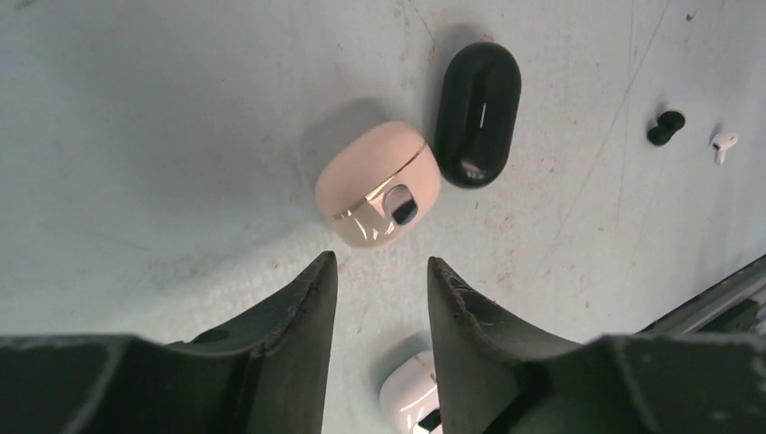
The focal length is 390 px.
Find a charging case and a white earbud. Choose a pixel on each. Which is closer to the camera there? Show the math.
Charging case: pixel (378, 183), depth: about 15.2 cm
White earbud: pixel (724, 140), depth: about 32.1 cm
Compare the depths: 15.2 < 32.1
Closer: charging case
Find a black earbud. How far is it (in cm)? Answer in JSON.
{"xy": [671, 121], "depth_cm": 27.1}
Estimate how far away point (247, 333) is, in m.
0.08
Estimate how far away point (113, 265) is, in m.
0.14
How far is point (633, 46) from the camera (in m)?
0.25
